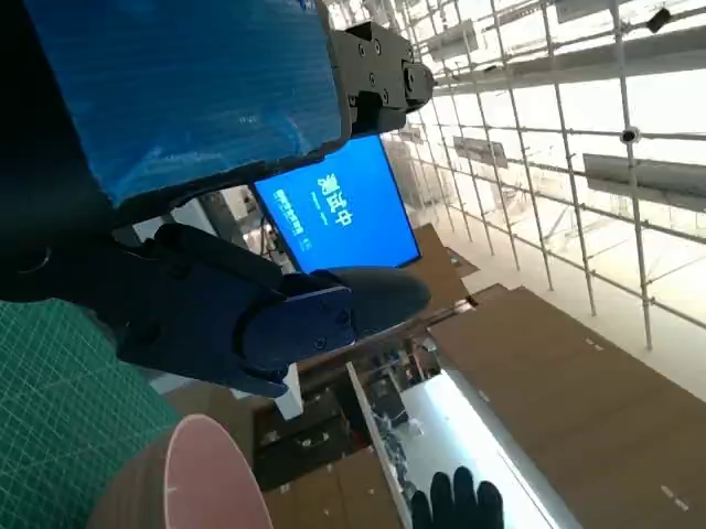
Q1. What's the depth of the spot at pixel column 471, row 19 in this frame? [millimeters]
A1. 3474 millimeters

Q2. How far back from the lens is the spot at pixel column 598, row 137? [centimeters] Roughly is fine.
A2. 280 centimeters

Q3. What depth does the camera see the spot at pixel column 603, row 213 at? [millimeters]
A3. 2997 millimeters

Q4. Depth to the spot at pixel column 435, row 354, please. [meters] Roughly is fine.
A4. 2.87 meters

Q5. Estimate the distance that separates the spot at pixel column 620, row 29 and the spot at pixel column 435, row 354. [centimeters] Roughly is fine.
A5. 213 centimeters

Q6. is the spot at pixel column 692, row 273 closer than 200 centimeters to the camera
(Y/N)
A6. N

